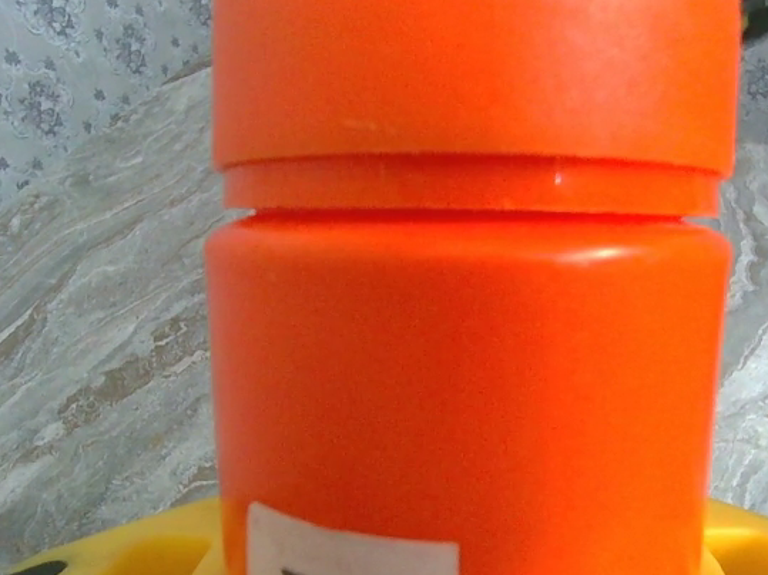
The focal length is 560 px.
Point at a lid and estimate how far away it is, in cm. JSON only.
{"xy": [570, 57], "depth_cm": 4.2}
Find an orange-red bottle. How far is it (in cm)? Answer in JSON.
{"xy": [465, 295], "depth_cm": 4.3}
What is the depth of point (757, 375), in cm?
37.8
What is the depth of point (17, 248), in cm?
43.0
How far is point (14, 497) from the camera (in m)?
0.31
